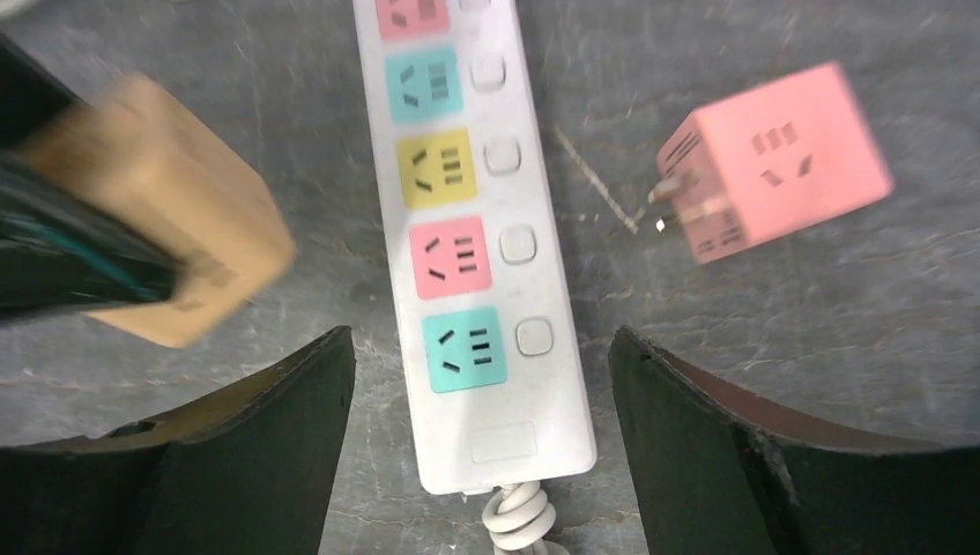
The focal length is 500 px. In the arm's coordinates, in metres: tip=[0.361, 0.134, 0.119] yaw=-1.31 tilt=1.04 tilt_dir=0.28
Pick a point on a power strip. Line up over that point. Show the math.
Power strip: at (498, 404)
Spot straight below the gripper: (491, 341)
Error right in the image ≈ 0.003 m
Error up in the image ≈ -0.028 m
Image right, in the arm's axes = (cos(yaw), sin(yaw)) = (cos(-1.31), sin(-1.31)) = (0.258, -0.966)
Image up, in the arm's axes = (-sin(yaw), cos(yaw)) = (0.966, 0.258)
Move = error right × image right + error up × image up = 0.003 × (0.258, -0.966) + (-0.028) × (0.966, 0.258) = (-0.026, -0.010) m
Goal = tip + move = (0.361, 0.134) + (-0.026, -0.010) = (0.335, 0.124) m
Distance to move = √((-0.026)² + (-0.010)²) = 0.028 m
Lined up before the move (within 0.02 m)? 0.028 ≥ 0.02, so no
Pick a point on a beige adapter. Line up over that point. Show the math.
Beige adapter: at (127, 150)
Spot straight below the gripper: (491, 341)
Error right in the image ≈ -0.093 m
Error up in the image ≈ 0.048 m
Image right, in the arm's axes = (cos(yaw), sin(yaw)) = (cos(-1.31), sin(-1.31)) = (0.258, -0.966)
Image up, in the arm's axes = (-sin(yaw), cos(yaw)) = (0.966, 0.258)
Move = error right × image right + error up × image up = -0.093 × (0.258, -0.966) + 0.048 × (0.966, 0.258) = (0.022, 0.102) m
Goal = tip + move = (0.361, 0.134) + (0.022, 0.102) = (0.383, 0.236) m
Distance to move = √(0.022² + 0.102²) = 0.104 m
Lined up before the move (within 0.02 m)? 0.104 ≥ 0.02, so no
